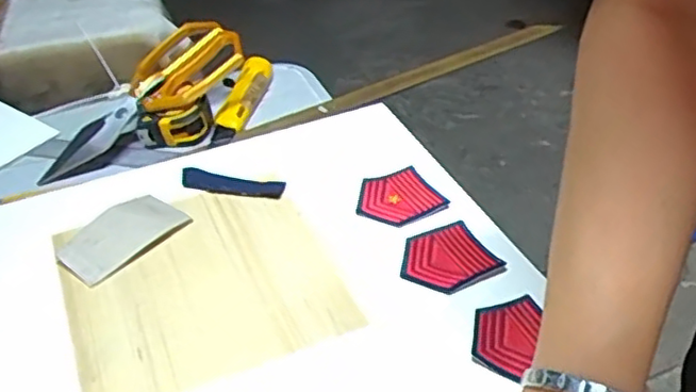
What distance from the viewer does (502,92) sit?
202.9 cm

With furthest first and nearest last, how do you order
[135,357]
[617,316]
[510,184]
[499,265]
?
[510,184] > [499,265] > [135,357] > [617,316]

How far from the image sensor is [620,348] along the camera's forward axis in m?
0.322

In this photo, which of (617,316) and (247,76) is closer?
(617,316)

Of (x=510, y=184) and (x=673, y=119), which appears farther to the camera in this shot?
(x=510, y=184)

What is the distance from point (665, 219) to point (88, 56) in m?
0.732

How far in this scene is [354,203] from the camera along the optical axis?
23.02 inches

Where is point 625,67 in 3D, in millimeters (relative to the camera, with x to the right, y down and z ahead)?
(136, -63, 338)

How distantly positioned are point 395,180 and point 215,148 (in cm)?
17.3

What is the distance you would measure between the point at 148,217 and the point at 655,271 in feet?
1.257

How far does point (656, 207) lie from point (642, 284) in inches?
1.51

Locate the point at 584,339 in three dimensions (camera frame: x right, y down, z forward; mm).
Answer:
(114, 69, 332)

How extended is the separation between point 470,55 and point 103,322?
0.496 m

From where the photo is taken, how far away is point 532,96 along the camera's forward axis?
203.0 cm

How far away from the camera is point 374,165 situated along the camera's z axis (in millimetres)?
617

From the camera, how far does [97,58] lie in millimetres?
861

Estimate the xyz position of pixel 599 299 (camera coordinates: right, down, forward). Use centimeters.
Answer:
(12.2, 5.0, 33.2)

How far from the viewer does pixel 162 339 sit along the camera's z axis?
478mm

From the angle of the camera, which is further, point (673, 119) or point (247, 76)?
point (247, 76)

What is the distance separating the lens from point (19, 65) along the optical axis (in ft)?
2.647

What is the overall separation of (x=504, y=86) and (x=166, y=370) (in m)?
1.747

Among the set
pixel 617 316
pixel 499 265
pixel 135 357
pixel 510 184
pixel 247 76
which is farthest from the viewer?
pixel 510 184

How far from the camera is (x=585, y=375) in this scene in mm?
325
